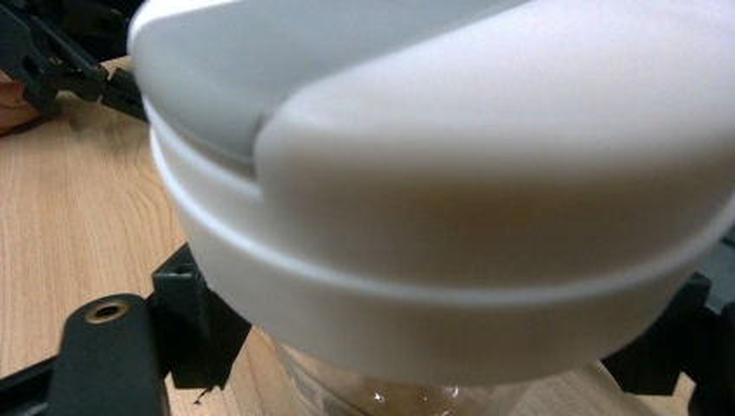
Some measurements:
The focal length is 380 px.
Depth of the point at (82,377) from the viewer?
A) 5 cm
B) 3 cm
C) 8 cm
A
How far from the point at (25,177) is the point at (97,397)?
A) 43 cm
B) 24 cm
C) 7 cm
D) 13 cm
B
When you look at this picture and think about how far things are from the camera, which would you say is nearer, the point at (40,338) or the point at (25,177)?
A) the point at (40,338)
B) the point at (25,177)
A
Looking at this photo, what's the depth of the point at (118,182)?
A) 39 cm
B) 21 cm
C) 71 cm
B
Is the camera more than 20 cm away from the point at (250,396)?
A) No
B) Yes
A
